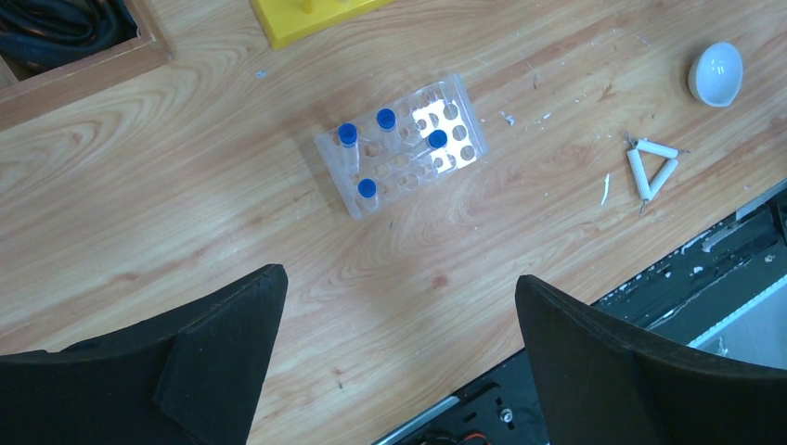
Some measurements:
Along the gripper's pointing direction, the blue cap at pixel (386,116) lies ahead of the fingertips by 15.8 cm.
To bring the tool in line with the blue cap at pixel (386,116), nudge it left.
